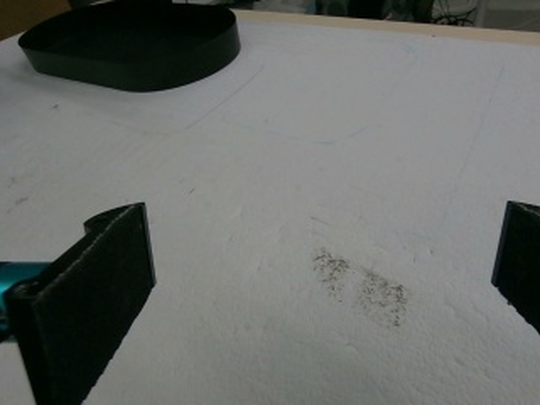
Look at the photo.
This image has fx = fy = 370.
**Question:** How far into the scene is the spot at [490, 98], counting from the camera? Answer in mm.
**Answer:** The spot at [490, 98] sits about 263 mm away.

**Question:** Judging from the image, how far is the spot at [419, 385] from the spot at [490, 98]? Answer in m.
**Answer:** About 0.220 m apart.

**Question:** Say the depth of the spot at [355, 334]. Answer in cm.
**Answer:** About 15.7 cm.

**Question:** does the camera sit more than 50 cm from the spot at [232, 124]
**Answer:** No

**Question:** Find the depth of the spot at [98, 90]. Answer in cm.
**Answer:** Roughly 38.1 cm.

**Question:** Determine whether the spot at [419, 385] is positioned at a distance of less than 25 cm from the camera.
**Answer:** Yes

